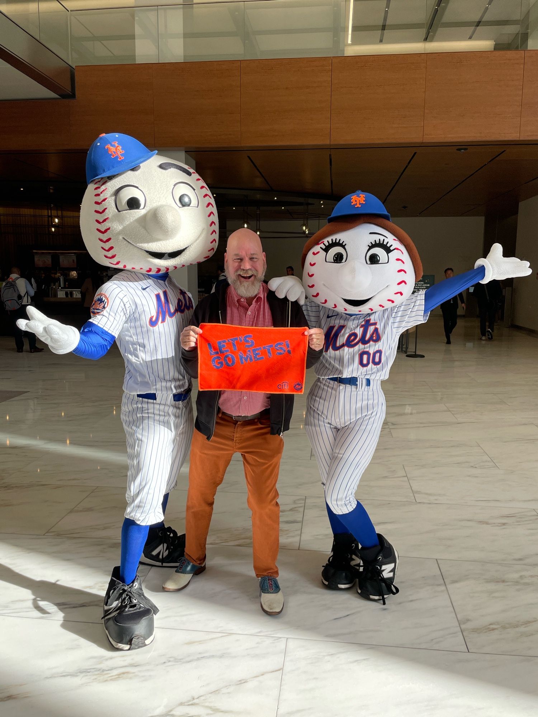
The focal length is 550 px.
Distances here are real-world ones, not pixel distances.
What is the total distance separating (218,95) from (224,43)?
757 millimetres

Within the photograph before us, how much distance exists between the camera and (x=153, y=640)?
2.34 metres

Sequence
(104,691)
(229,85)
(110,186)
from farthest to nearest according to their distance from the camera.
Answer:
1. (229,85)
2. (110,186)
3. (104,691)

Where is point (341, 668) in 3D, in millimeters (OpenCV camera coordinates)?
(288, 1224, 2178)

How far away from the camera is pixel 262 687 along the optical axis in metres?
2.08

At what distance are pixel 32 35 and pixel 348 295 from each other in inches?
274

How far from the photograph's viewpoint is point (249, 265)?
241 centimetres

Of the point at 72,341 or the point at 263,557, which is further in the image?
the point at 263,557

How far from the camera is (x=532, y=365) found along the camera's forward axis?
31.2 ft

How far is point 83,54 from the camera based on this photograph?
323 inches

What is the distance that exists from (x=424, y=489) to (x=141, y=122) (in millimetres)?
6988

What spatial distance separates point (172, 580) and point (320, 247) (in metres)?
1.77

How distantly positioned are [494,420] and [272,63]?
230 inches

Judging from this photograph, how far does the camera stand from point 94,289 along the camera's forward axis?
552 inches

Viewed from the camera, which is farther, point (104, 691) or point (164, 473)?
point (164, 473)

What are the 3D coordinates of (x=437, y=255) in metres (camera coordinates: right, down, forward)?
(6.75, -4.13, 22.11)

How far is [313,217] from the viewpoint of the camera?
15.1 metres

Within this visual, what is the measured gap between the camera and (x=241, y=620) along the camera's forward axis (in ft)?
8.16

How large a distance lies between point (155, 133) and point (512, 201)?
11.8 m

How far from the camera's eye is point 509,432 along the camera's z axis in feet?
17.7

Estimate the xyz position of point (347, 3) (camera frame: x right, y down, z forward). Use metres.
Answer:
(1.13, -5.12, 7.96)

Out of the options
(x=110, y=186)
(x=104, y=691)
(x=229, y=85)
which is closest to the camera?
(x=104, y=691)

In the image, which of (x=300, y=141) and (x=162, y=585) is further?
(x=300, y=141)
